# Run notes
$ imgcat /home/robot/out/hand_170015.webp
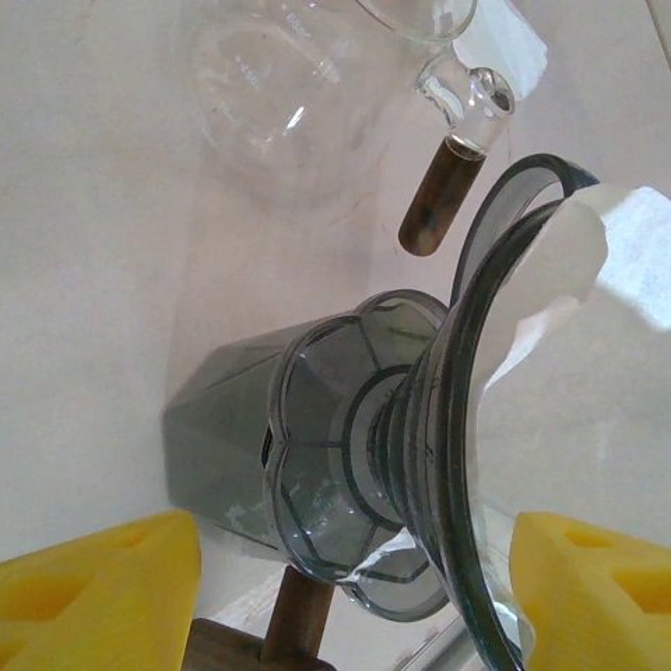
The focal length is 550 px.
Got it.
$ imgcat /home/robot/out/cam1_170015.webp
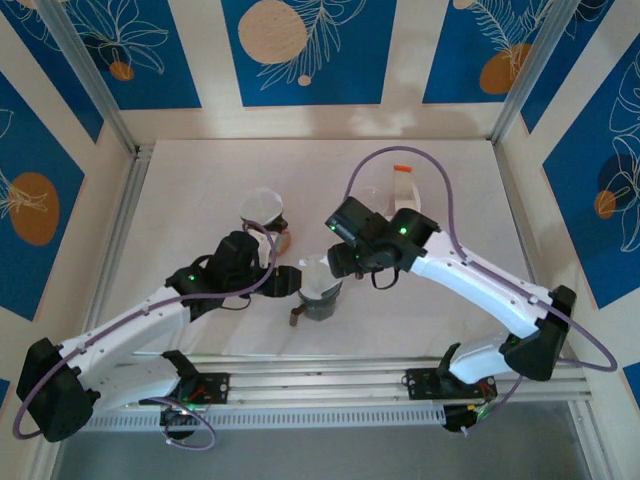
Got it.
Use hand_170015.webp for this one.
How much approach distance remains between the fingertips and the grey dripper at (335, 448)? about 5.5 cm
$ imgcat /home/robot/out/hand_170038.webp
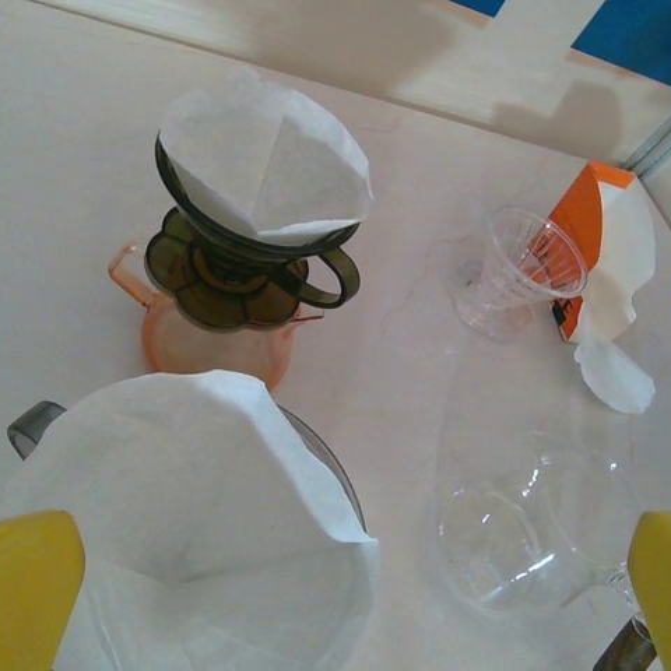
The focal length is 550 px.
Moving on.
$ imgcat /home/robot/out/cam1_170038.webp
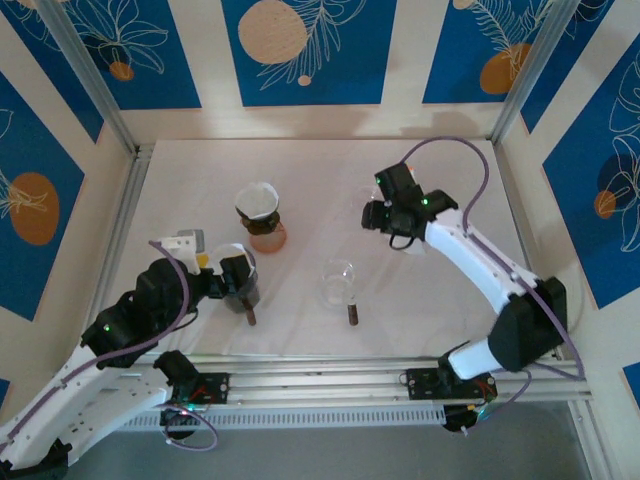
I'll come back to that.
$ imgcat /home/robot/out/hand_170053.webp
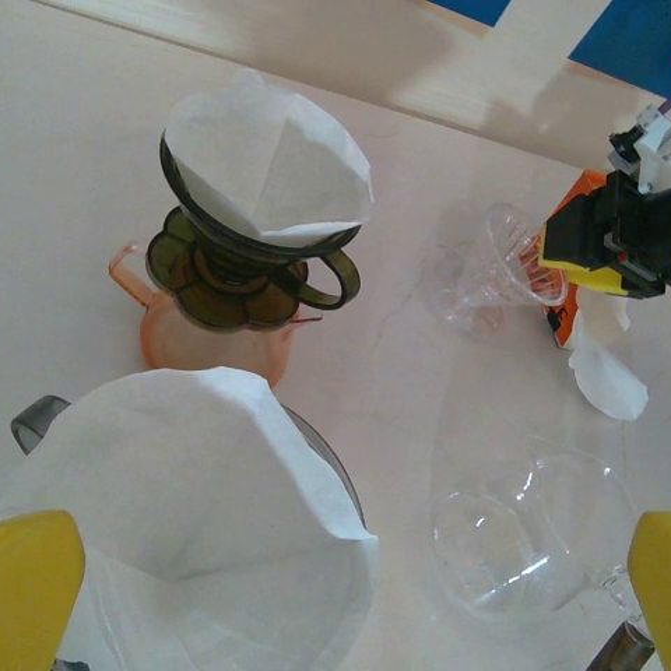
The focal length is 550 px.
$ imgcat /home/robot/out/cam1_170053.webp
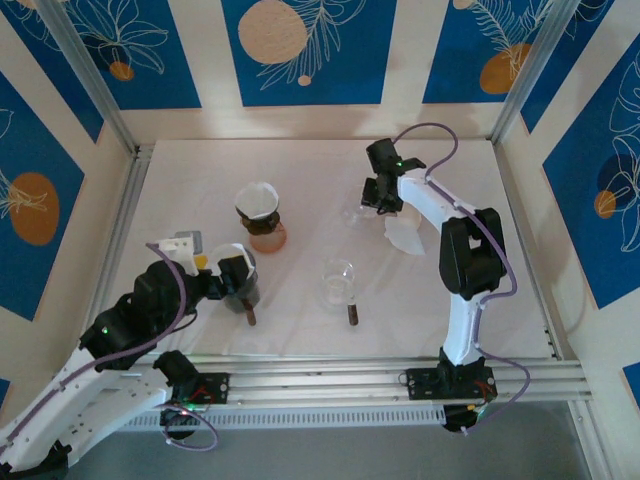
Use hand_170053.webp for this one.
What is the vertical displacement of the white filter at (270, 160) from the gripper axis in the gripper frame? up by 3.1 cm
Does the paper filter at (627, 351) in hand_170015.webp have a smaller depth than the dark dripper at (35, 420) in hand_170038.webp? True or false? true
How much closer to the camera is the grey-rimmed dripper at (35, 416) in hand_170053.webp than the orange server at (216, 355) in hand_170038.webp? 21.0 cm
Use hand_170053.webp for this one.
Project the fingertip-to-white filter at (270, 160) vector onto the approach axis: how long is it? about 22.2 cm
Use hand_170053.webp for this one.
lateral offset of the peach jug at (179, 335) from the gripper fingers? left by 11.7 cm
